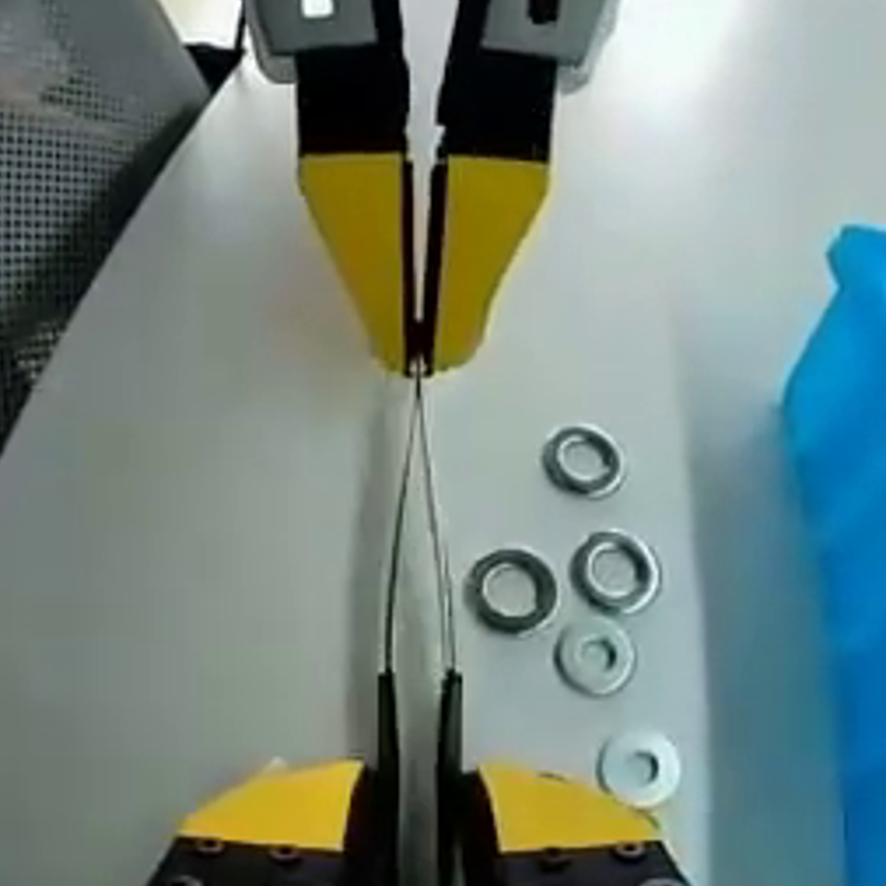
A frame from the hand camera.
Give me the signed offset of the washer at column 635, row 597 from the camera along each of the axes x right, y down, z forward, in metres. 0.043, 0.033, 0.147
